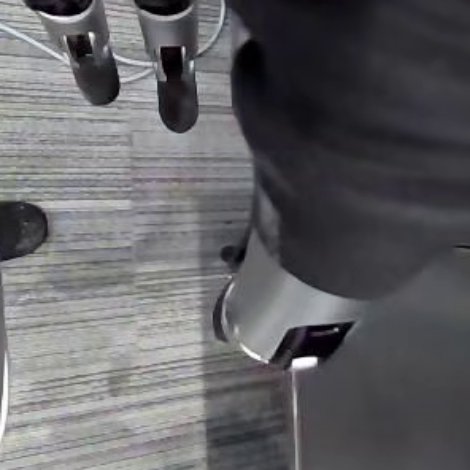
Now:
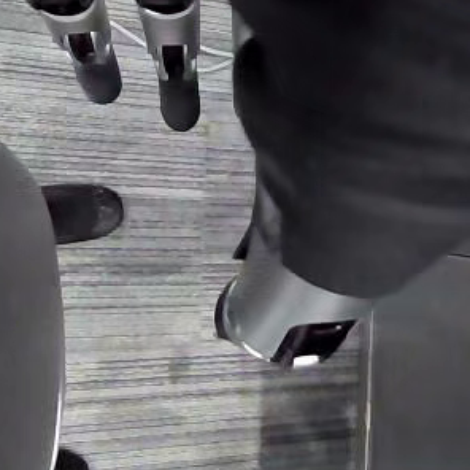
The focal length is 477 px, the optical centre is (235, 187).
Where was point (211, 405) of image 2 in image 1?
[155, 415]
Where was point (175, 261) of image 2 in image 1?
[107, 272]
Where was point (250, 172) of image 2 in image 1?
[177, 178]
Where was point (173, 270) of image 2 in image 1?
[106, 282]
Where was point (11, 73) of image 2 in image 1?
out of view
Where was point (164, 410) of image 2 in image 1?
[106, 425]
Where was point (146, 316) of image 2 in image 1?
[81, 331]
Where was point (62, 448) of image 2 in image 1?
out of view
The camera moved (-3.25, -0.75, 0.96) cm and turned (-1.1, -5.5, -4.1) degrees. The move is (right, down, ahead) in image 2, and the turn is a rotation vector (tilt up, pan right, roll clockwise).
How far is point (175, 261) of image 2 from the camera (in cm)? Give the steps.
In image 1: (107, 272)
Lens distortion: small
Corrected for the turn = (107, 272) rotated by (1.1, 5.5, 4.1) degrees = (150, 253)
Disparity in x = 150 - 175 = -25 px
Pixels from centre = 150 - 235 = -85 px
Depth = (focal length · move right - pixels from centre · move ahead) / disparity = (477 · (-3.25) - (-85) · 0.96) / (-25) = (-1550.25 - (-81.6)) / (-25) = -1468.65 / (-25) = 58.7 cm
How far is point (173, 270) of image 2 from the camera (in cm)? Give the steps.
In image 1: (106, 282)
Lens distortion: small
Corrected for the turn = (106, 282) rotated by (1.1, 5.5, 4.1) degrees = (148, 263)
Disparity in x = 148 - 173 = -25 px
Pixels from centre = 148 - 235 = -87 px
Depth = (focal length · move right - pixels from centre · move ahead) / disparity = (477 · (-3.25) - (-87) · 0.96) / (-25) = (-1550.25 - (-83.52)) / (-25) = -1466.73 / (-25) = 58.7 cm
